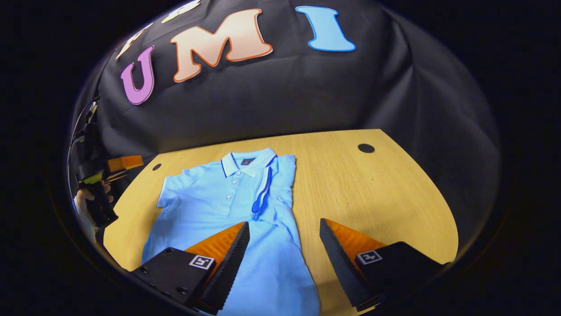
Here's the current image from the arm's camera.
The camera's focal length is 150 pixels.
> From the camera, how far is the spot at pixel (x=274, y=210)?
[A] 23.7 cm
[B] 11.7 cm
A
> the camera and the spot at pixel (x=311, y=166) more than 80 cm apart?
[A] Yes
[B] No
B
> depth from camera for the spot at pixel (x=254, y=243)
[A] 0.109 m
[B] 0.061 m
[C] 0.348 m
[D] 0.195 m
D
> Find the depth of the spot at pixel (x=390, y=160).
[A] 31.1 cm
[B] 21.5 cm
A
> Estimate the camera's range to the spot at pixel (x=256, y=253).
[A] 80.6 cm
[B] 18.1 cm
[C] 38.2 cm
B
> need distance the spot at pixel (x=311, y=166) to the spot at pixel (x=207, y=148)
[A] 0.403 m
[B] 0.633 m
A
